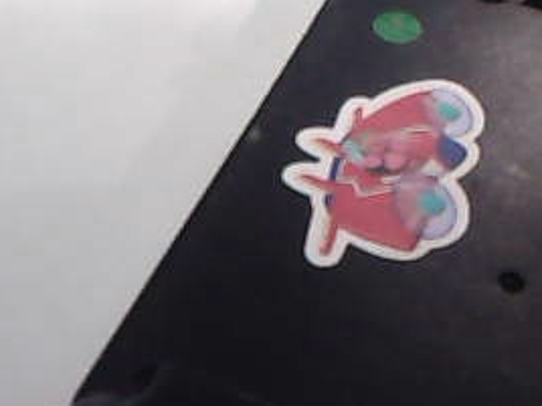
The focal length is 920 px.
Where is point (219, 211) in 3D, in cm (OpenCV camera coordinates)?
(-0.9, 0.1, 15.7)

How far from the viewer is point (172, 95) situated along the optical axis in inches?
8.29

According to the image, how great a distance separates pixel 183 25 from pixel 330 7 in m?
0.047

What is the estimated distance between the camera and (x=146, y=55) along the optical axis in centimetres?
21.8

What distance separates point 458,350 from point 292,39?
107mm

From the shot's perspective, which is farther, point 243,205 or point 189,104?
point 189,104

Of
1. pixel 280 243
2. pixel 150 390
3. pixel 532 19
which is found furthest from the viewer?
pixel 532 19

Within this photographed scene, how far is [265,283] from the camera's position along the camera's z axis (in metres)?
0.148

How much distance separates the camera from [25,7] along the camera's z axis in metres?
0.224

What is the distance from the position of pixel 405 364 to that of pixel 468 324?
13 millimetres

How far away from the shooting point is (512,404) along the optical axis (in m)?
0.137

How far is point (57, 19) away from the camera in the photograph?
0.222 metres

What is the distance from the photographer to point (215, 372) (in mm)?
136

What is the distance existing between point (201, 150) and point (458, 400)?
0.087 metres

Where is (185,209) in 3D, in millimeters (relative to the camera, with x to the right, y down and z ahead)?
(-18, 1, 192)

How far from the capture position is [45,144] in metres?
0.199

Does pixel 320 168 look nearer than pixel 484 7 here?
Yes

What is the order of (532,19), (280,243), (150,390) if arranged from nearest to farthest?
(150,390), (280,243), (532,19)

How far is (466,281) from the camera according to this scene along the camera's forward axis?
0.150 m

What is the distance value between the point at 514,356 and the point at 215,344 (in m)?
0.046

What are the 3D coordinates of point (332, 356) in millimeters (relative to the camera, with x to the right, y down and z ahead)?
(9, 23, 140)

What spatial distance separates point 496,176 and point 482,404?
1.79 inches

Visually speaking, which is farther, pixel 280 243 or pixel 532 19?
pixel 532 19
